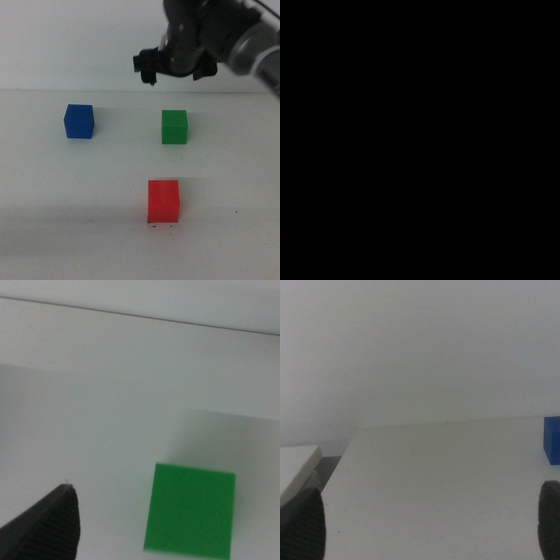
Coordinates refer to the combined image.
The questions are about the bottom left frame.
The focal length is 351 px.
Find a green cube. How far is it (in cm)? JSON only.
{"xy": [190, 510], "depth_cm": 21.3}
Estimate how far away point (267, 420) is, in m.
0.28
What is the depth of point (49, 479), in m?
0.26
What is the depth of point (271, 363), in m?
0.30
